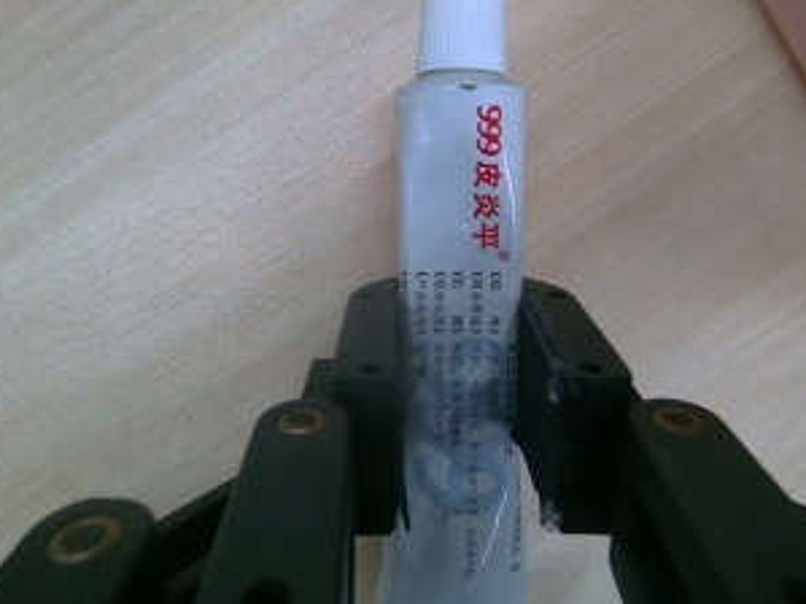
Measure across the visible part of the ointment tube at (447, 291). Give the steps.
Actual span ≈ 1.9 cm
Opposite edges: (400, 291), (518, 291)
Span in the image = 518 − 400 = 118 px
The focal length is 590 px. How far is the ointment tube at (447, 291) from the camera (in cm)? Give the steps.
Distance from the camera = focal length × actual span / span in the image = 590 × 1.9 / 118 = 9.5 cm
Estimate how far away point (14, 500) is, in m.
0.12
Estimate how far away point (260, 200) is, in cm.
11.8
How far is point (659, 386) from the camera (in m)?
0.13
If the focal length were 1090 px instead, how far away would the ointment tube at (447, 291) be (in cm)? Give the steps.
Distance from the camera = focal length × actual span / span in the image = 1090 × 1.9 / 118 = 17.6 cm
